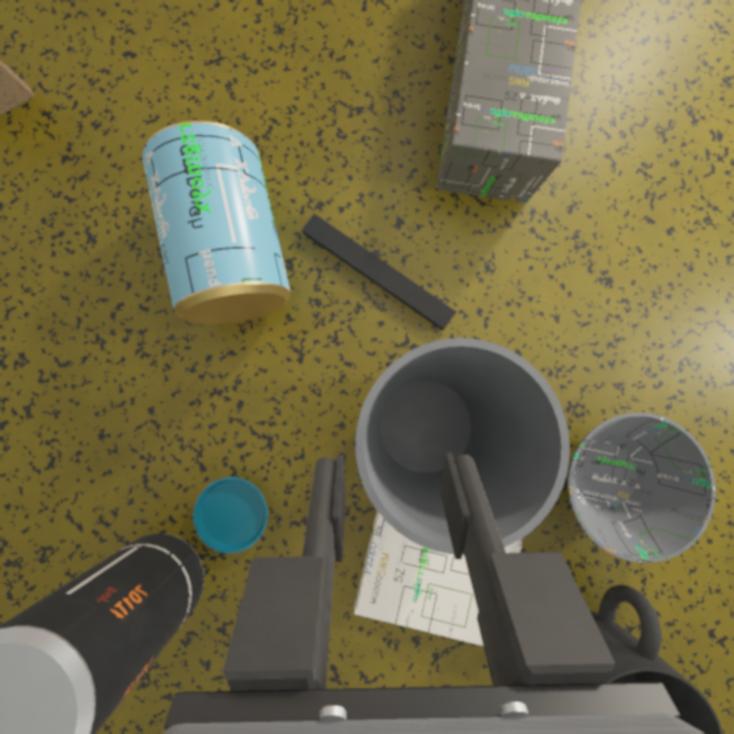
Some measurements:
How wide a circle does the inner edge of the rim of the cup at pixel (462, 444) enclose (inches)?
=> 3.6
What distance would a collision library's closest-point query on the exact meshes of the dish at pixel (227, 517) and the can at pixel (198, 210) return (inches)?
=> 4.3
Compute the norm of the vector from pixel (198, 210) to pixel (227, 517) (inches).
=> 8.2
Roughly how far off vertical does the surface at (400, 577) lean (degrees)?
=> 90
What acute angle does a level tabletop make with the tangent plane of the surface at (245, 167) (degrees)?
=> 56
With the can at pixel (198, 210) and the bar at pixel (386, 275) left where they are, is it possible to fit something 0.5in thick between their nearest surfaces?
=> yep
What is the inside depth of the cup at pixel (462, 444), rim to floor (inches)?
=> 4.2
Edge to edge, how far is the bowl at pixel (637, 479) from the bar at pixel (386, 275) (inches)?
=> 4.6
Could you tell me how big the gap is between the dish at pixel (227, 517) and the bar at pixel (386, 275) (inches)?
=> 6.8
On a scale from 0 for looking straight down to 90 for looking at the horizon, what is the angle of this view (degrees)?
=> 4
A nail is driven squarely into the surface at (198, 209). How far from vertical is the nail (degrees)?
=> 2
